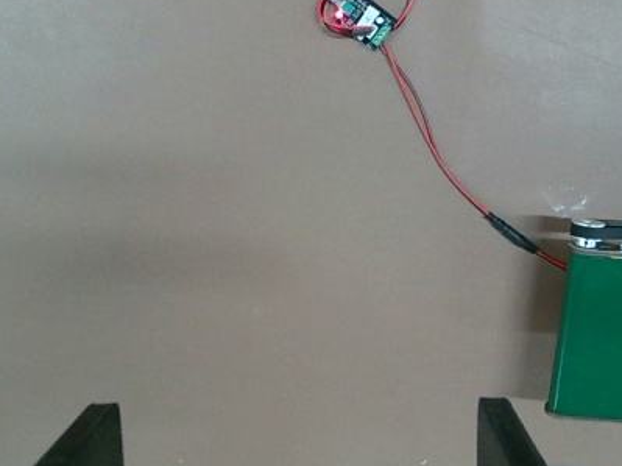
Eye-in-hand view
- how much further does the gripper need to advance to be level with the small circuit board at (362, 11)
Give it in cm. Roughly is fine. Tell me briefly.
- 40cm more.
- Relative to the gripper, how far over to the left or right is the small circuit board at (362, 11)? Give it in cm. Roughly is fine. Answer in a sentence.
- It comes to 3cm right.
